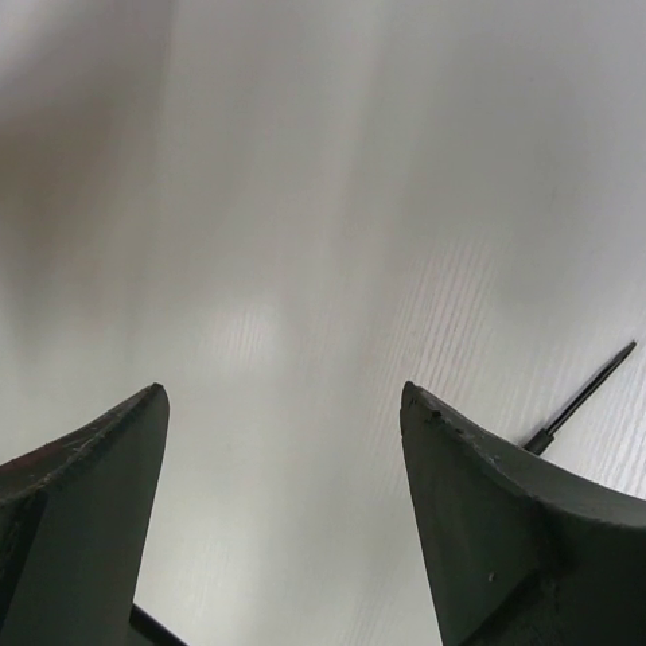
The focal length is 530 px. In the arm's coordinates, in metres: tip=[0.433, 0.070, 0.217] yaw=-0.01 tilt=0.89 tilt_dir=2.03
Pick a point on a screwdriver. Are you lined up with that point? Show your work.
Screwdriver: pixel (544, 436)
Going straight down, the gripper lands at: (445, 331)
Error right in the picture ≈ 0.059 m
Error up in the picture ≈ -0.057 m
Picture right, in the arm's axes = (cos(yaw), sin(yaw)) = (cos(-0.01), sin(-0.01)) = (1.000, -0.010)
Picture up, in the arm's axes = (-sin(yaw), cos(yaw)) = (0.010, 1.000)
Move = error right × picture right + error up × picture up = 0.059 × (1.000, -0.010) + (-0.057) × (0.010, 1.000) = (0.058, -0.058) m
Target = tip + move = (0.433, 0.070) + (0.058, -0.058) = (0.491, 0.012) m
Distance to move = √(0.058² + (-0.058)²) = 0.082 m
Lined up (within 0.02 m)? 0.082 ≥ 0.02, so no
